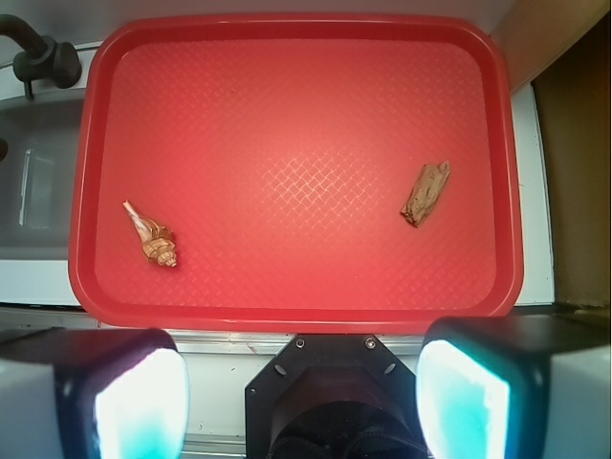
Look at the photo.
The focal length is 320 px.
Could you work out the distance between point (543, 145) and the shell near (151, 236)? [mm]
About 387 mm, straight-line.
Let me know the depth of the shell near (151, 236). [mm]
Looks like 269 mm.
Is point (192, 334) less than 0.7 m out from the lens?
Yes
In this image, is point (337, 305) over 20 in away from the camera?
No
